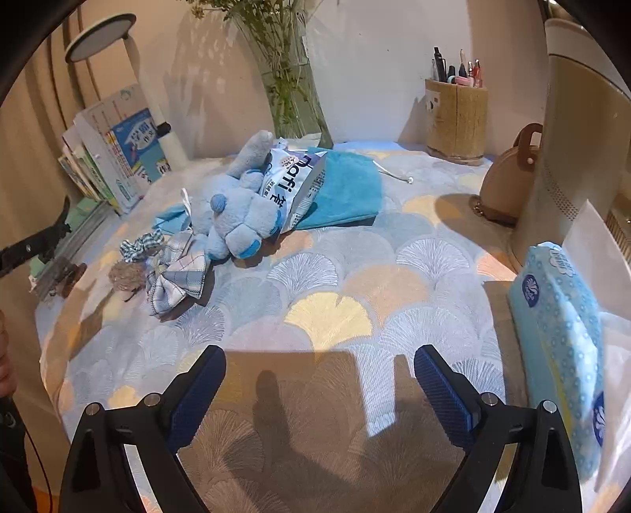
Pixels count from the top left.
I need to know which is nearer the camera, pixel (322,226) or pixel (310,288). pixel (310,288)
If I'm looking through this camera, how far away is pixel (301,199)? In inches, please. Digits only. 7.8
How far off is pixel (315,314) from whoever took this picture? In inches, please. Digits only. 6.3
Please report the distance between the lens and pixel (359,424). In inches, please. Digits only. 4.3
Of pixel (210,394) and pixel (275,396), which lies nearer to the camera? pixel (210,394)
